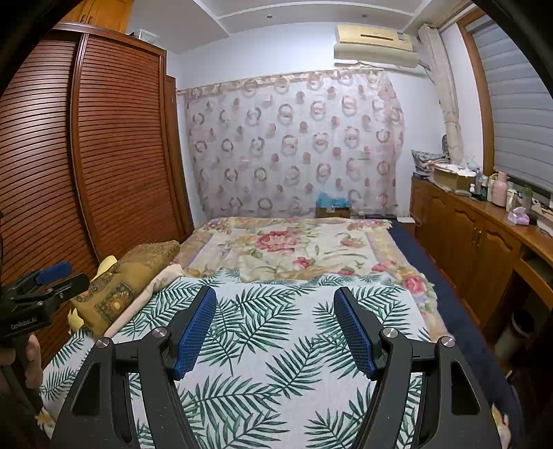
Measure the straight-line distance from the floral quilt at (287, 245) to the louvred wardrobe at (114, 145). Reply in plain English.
The distance separating the floral quilt at (287, 245) and the louvred wardrobe at (114, 145) is roughly 1.012 m.
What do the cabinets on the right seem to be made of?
Brown wood
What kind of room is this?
A bedroom
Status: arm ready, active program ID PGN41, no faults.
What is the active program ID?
PGN41
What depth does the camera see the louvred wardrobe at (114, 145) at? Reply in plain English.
The distance between the lens and the louvred wardrobe at (114, 145) is 0.749 m.
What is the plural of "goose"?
The plural of "goose" is "geese".
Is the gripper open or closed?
The gripper is open, with its two black fingers apart.
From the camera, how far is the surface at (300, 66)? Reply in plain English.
Looking through the camera, the surface at (300, 66) is about 1.582 m away.
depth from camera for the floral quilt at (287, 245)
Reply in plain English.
From the viewpoint of this photo, the floral quilt at (287, 245) is 1.091 m away.
